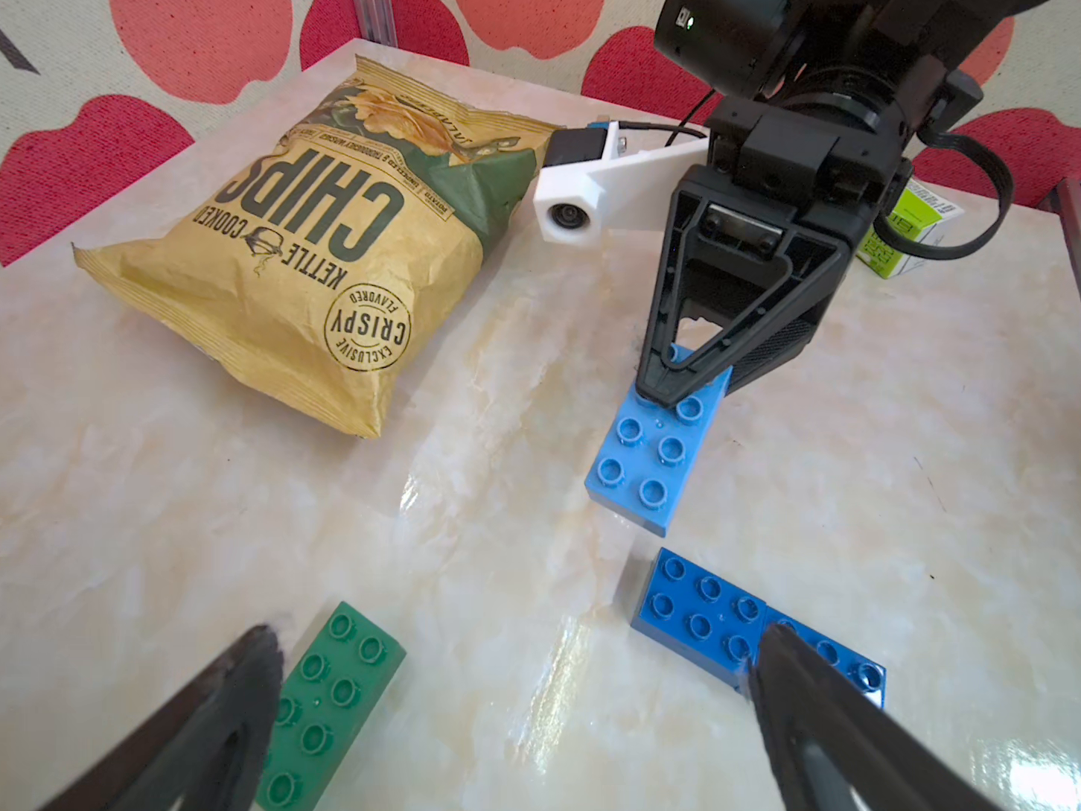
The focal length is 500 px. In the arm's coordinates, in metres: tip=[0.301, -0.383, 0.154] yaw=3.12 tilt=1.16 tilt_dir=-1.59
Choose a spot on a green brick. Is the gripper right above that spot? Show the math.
Green brick: at (327, 701)
Where the gripper would land: (523, 732)
Gap right in the image: about -0.076 m
Gap up in the image: about 0.007 m
Image right, in the arm's axes = (cos(yaw), sin(yaw)) = (cos(3.12), sin(3.12)) = (-1.000, 0.022)
Image up, in the arm's axes = (-sin(yaw), cos(yaw)) = (-0.022, -1.000)
Move = gap right * image right + gap up * image up = -0.076 * (-1.000, 0.022) + 0.007 * (-0.022, -1.000) = (0.076, -0.009) m
Target = tip + move = (0.301, -0.383) + (0.076, -0.009) = (0.377, -0.392) m
Length of the move = sqrt(0.076^2 + (-0.009)^2) = 0.077 m
Lined up (within 0.02 m)? 0.077 >= 0.02, so no
